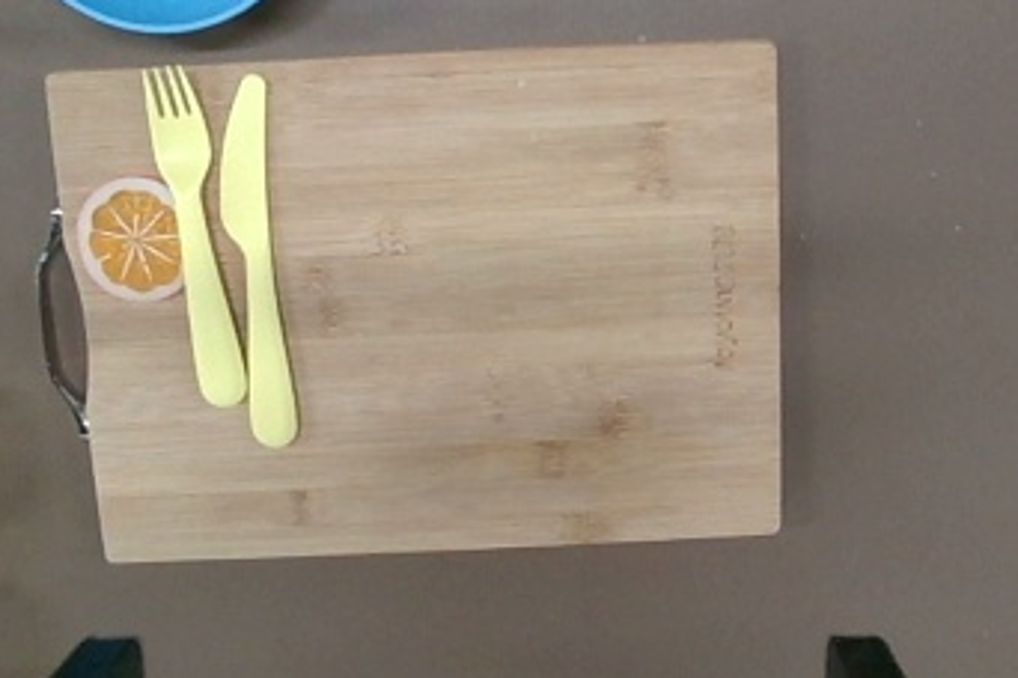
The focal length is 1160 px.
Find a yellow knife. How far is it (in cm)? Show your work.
Pixel: (242, 156)
Edges: (238, 91), (271, 444)
Apparent span = √((271 − 238)² + (444 − 91)²) = 355 px
True span ≈ 16.4 cm
Depth = focal length × true span ÷ apparent span = 1160 × 16.4 ÷ 355 = 53.6 cm
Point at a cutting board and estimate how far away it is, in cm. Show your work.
Pixel: (528, 242)
Edges: (86, 316), (779, 288)
Apparent span = √((779 − 86)² + (316 − 288)²) = 694 px
True span ≈ 32.1 cm
Depth = focal length × true span ÷ apparent span = 1160 × 32.1 ÷ 694 = 53.7 cm
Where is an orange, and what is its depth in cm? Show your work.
Pixel: (123, 230)
Edges: (127, 176), (127, 298)
Apparent span = 298 − 176 = 122 px
True span ≈ 5.6 cm
Depth = focal length × true span ÷ apparent span = 1160 × 5.6 ÷ 122 = 53.2 cm
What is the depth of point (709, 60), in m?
0.52
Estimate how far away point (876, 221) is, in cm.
54.5
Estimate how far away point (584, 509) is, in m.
0.55
